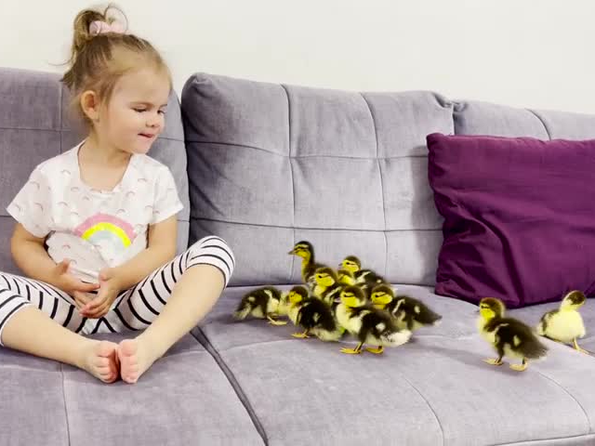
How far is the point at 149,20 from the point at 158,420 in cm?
147

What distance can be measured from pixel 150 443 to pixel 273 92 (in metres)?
1.18

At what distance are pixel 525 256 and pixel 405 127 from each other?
504 mm

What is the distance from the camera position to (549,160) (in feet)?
6.32

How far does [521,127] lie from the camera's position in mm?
2114

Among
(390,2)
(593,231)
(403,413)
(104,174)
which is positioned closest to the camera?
(403,413)

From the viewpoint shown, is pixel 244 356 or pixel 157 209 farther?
pixel 157 209

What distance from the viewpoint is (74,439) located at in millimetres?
931

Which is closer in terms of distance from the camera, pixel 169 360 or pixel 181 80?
pixel 169 360

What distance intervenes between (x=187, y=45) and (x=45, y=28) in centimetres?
43

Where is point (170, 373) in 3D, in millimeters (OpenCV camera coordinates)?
(-217, 258, 1169)

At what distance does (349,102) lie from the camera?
2.00 meters

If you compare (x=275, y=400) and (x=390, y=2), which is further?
(x=390, y=2)

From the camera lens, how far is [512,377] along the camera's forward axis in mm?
1239

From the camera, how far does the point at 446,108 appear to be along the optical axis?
209 centimetres

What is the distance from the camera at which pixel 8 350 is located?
4.10ft

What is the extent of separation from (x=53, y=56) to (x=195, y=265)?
1023mm

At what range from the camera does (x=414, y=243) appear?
6.42ft

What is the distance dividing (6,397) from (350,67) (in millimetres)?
1743

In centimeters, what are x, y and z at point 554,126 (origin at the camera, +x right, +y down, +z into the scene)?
(80, -30, 216)

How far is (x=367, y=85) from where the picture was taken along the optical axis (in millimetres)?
2471

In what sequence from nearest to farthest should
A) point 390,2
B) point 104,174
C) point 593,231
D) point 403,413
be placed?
point 403,413
point 104,174
point 593,231
point 390,2

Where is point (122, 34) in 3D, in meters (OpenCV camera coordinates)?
(-0.42, -0.45, 1.62)
